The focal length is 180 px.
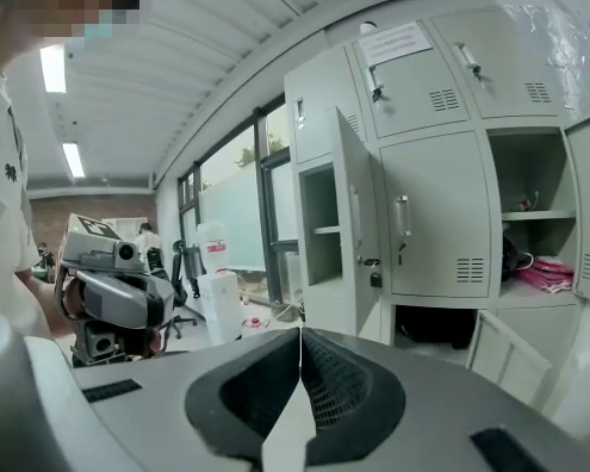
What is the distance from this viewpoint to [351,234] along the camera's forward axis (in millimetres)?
283

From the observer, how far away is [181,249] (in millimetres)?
2291

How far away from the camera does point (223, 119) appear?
197.2 cm

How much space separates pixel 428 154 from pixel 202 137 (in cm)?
278.3

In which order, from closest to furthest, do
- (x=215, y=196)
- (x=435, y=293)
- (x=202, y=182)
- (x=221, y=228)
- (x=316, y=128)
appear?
(x=435, y=293), (x=316, y=128), (x=221, y=228), (x=215, y=196), (x=202, y=182)

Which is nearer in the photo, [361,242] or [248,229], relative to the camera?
[361,242]

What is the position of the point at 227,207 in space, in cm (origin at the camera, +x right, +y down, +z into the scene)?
(-92.1, -38.4, 237.0)

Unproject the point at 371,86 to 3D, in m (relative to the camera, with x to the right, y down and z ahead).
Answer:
(0.234, -0.476, 0.452)

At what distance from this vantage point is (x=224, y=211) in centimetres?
241.0

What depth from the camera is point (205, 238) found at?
158.2 centimetres

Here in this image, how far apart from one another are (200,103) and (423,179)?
2.631 metres

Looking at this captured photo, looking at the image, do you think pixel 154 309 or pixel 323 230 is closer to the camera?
pixel 154 309

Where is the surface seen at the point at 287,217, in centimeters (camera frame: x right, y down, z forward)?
(-6.9, -17.7, 171.6)

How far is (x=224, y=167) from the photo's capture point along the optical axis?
2.391 m

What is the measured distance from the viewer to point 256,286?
83.56 inches

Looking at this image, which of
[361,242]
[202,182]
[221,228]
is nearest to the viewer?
[361,242]

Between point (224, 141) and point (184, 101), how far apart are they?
0.755 metres

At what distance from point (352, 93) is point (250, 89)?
161.1 centimetres

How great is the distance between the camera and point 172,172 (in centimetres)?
316.3

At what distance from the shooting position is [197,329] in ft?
7.071

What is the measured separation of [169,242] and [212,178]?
185.4 centimetres

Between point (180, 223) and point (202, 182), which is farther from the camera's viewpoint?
point (180, 223)

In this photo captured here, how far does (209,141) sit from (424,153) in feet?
9.253
